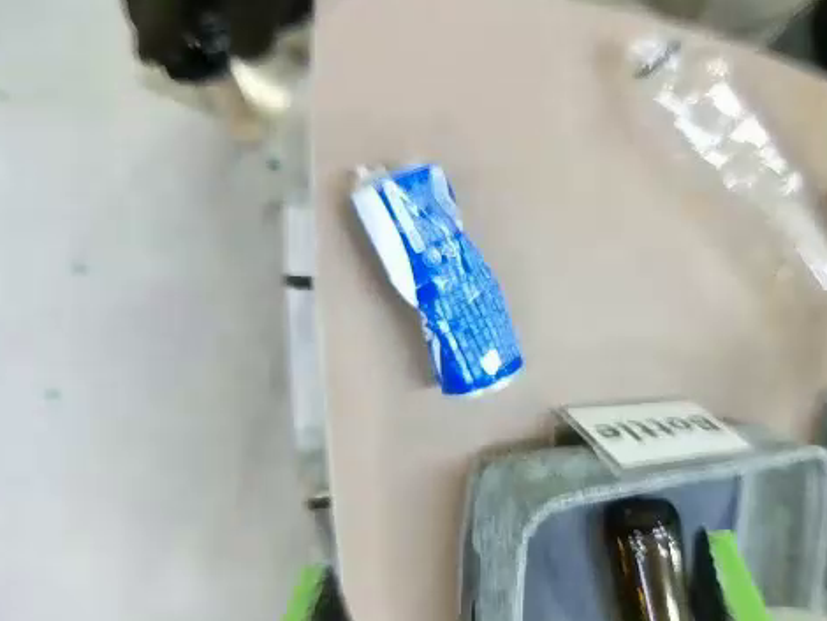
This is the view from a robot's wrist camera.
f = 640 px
Query: Jaw opening for the blue can? A rough figure will do. Say it as you would aloud.
Result: five centimetres
